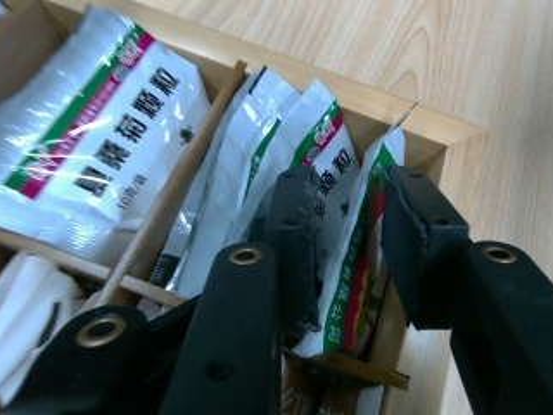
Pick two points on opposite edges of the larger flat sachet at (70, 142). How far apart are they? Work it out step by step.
Actual size ≈ 6.7 cm
Edges: (15, 232), (141, 27)
Apparent size = √((141 - 15)² + (232 - 27)²) = 241 px
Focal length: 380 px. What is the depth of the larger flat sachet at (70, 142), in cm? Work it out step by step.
Distance from the camera = focal length × actual size / apparent size = 380 × 6.7 / 241 = 10.6 cm
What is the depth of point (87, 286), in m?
0.090
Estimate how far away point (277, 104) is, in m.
0.109
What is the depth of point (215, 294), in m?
0.061
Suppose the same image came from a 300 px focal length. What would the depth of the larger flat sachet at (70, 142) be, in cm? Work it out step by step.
Distance from the camera = focal length × actual size / apparent size = 300 × 6.7 / 241 = 8.3 cm
